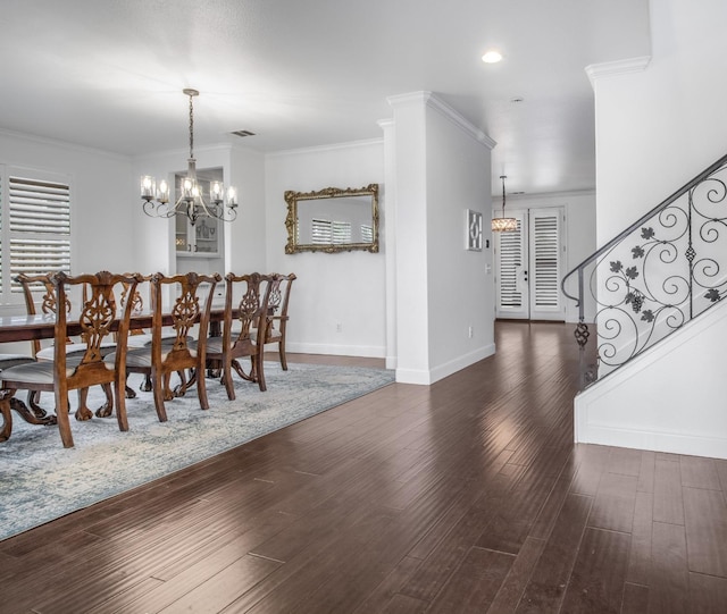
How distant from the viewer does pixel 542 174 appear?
9305mm

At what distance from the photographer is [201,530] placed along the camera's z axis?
7.33ft

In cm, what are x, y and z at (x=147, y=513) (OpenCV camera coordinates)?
(-90, 86, 241)

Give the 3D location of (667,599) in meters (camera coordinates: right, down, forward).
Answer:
(0.89, 0.86, 1.70)

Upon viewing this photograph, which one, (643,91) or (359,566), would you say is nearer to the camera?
(359,566)

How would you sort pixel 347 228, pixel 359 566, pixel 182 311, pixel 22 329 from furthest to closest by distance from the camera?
pixel 347 228, pixel 182 311, pixel 22 329, pixel 359 566

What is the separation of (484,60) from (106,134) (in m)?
4.28

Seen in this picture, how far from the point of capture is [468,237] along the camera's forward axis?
6.18 metres

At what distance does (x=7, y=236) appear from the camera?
6.20m

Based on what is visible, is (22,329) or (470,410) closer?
(22,329)

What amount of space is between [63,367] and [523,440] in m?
2.69

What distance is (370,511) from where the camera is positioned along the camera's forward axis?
2.39 metres

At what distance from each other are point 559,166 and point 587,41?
4.96 meters

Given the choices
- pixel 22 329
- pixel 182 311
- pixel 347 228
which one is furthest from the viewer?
pixel 347 228

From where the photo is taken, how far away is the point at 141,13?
3.41 meters

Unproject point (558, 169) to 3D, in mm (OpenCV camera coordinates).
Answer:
(2995, -2113, 8922)

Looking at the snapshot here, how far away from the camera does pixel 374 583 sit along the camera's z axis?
5.96 feet

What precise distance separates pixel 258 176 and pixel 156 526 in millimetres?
5681

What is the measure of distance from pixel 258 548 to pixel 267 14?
115 inches

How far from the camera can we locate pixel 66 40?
12.5 ft

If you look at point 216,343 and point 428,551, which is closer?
point 428,551

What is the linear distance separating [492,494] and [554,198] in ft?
32.8

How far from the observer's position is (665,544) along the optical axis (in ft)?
6.75
